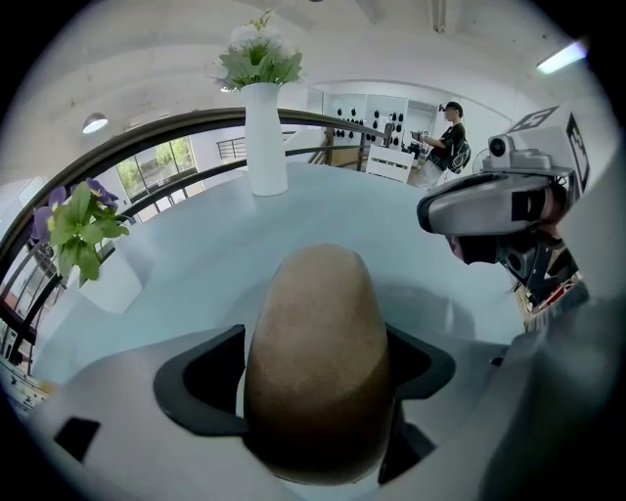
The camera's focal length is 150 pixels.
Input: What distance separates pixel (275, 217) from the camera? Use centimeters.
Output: Approximately 25.1 cm
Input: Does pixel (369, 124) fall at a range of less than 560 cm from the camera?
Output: Yes
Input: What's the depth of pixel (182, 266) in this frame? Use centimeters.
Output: Approximately 16.1 cm
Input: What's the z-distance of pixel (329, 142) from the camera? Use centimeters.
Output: Approximately 293.0 cm
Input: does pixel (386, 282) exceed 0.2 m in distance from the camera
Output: No
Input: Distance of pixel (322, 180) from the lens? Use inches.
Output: Approximately 16.8 in
